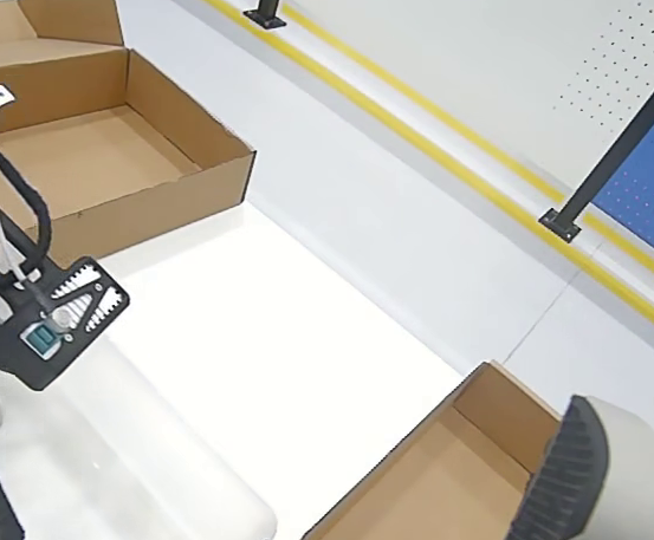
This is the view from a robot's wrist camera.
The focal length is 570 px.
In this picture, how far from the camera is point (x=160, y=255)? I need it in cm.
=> 55.9cm.
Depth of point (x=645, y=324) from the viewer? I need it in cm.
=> 191.9cm.
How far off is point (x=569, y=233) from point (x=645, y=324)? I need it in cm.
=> 39.4cm.
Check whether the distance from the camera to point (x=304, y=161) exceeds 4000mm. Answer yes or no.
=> No.
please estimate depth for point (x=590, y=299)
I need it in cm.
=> 191.7cm.
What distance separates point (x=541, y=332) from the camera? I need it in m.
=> 1.714m.
